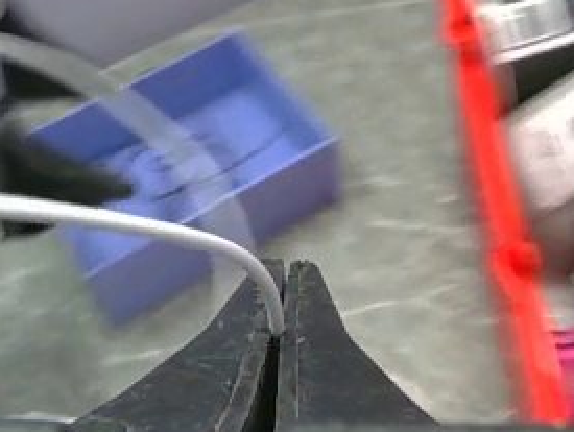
camera depth of the spot at pixel [278, 42] = 847 mm
depth to the spot at pixel [395, 268] = 677 mm
depth of the spot at pixel [493, 38] = 501 mm
the spot at pixel [255, 30] distance from lens = 861 mm
the spot at pixel [558, 28] distance from lens = 497 mm
the spot at pixel [63, 5] → the spot at pixel [493, 38] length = 477 mm
